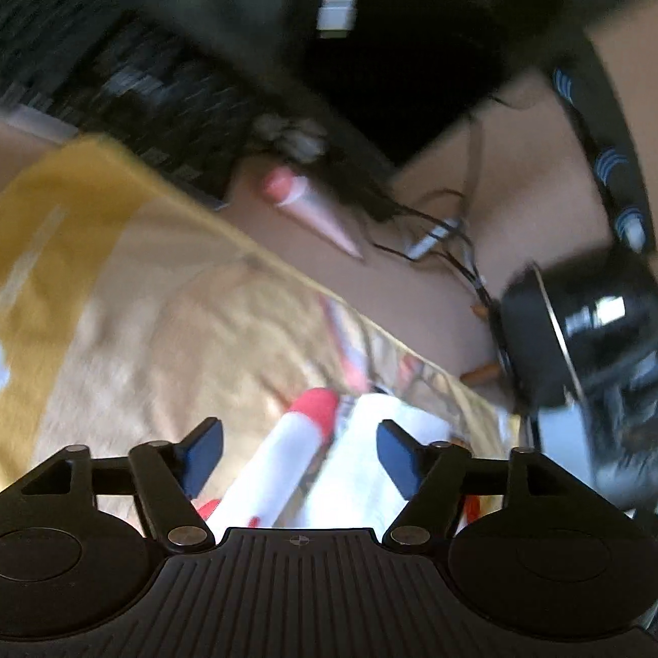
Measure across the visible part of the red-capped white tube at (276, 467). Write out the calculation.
Real size ~ 2.9 cm
Opposite edges: (256, 452), (298, 483)
Size in pixels = sqrt((298 - 256)**2 + (483 - 452)**2) = 52 px
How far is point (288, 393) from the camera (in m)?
0.26
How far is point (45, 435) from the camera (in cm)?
14.3
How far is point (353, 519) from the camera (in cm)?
20.2
